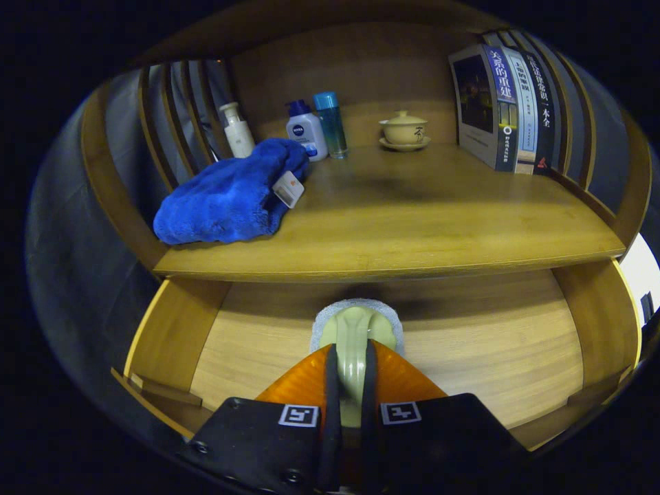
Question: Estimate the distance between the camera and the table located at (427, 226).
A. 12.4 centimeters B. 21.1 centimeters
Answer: B

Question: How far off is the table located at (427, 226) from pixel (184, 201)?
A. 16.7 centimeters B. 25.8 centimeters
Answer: B

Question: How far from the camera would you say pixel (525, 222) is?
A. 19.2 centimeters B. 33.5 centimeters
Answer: A

